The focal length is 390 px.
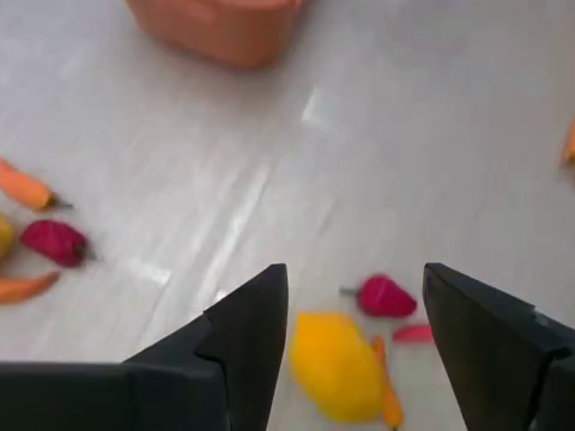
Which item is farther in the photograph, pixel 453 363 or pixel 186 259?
pixel 186 259

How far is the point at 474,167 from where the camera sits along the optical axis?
0.993 ft

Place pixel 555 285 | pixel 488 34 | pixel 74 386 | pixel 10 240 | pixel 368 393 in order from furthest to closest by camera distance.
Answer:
1. pixel 488 34
2. pixel 555 285
3. pixel 10 240
4. pixel 368 393
5. pixel 74 386

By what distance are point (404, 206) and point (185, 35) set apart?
0.204m

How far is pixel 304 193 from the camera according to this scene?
0.287m

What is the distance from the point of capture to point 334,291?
26.8 cm

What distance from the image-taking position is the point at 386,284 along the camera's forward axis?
0.825 feet

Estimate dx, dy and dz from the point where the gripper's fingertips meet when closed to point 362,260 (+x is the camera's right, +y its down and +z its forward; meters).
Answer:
(0.035, 0.012, 0.167)

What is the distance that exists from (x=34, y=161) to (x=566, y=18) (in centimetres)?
47.5

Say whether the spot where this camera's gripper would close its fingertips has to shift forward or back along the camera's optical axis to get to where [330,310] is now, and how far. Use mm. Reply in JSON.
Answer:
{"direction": "forward", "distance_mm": 156}

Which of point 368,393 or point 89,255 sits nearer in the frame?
point 368,393

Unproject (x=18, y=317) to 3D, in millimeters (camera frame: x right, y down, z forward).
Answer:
(-165, 63, 251)

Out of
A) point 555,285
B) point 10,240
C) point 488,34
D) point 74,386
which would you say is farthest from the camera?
point 488,34

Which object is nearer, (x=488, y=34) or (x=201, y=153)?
(x=201, y=153)

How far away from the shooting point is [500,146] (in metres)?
0.310

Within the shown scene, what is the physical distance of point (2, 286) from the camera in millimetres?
249

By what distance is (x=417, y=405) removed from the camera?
0.250 meters

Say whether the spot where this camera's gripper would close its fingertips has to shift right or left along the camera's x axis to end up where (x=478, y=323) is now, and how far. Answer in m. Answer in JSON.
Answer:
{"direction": "right", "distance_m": 0.018}

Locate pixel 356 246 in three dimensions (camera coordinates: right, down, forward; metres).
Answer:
(0.050, 0.022, 0.278)

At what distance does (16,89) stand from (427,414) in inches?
14.41

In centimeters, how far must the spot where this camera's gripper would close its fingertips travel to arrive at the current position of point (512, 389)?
5.0

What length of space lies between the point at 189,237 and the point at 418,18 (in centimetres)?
27.5

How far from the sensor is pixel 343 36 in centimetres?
32.9

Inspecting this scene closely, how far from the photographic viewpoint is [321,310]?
26.4 cm

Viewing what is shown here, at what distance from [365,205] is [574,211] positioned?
0.579 ft

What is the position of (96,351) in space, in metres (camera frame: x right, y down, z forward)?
(-0.117, 0.084, 0.248)

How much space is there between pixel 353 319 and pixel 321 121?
0.152 meters
